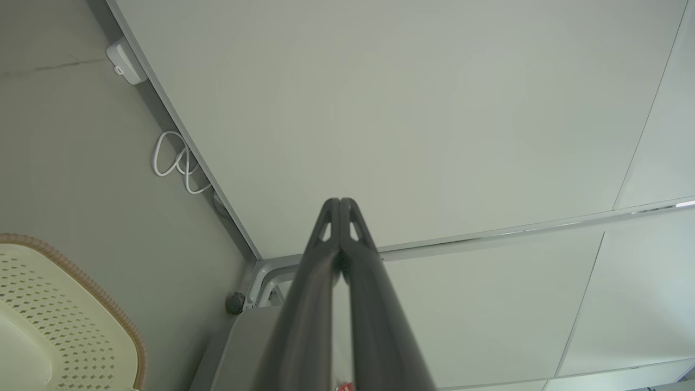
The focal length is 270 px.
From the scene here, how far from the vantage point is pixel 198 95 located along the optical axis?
2.073ft

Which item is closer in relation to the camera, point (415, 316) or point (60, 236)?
point (60, 236)

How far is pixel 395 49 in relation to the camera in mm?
575

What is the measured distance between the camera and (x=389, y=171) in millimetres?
729

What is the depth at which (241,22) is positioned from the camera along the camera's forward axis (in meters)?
0.55

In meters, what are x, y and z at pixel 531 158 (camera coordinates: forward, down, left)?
(0.700, -0.078, -0.492)

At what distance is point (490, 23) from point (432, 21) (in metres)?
0.12

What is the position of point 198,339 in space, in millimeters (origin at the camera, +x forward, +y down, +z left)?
(665, 393, 382)

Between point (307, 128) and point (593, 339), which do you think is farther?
point (593, 339)

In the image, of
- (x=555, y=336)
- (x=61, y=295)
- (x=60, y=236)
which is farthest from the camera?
(x=555, y=336)

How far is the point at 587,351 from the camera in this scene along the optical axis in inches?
43.27

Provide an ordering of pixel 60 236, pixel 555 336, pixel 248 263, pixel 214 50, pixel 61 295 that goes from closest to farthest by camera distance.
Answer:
pixel 61 295, pixel 60 236, pixel 214 50, pixel 248 263, pixel 555 336

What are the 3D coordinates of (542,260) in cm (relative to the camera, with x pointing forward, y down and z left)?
(87.9, 25.0, -66.1)

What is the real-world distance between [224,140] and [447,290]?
35.56 inches

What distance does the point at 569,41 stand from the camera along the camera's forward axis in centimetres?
55.8

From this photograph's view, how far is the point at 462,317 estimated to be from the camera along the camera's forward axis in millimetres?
1054

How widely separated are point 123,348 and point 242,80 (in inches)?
21.64

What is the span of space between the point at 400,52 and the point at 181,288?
76.8 cm

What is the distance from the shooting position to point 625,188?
2.388 ft

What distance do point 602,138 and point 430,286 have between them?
679 millimetres

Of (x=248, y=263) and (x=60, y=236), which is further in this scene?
(x=248, y=263)

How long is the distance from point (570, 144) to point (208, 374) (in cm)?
110.7

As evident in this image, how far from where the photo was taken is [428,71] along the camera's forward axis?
1.958 feet
